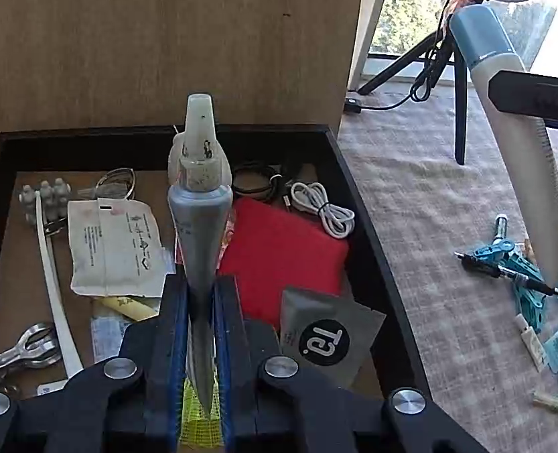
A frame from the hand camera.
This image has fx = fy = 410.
how far away is the spot at pixel x=129, y=129 from the camera in this shot
~379 millimetres
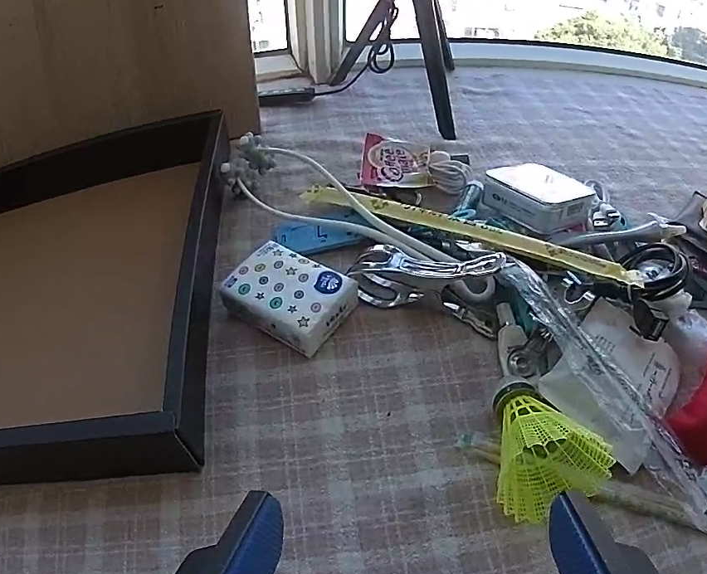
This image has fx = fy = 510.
how far away is the spot at pixel x=53, y=487 from the camera in this shot
~257 millimetres
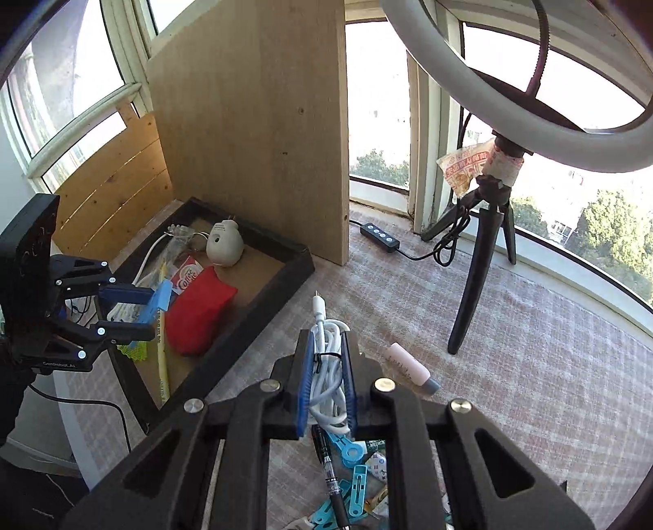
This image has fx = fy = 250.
how far away is the spot at pixel x=329, y=316 from the camera in this shot
~312 millimetres
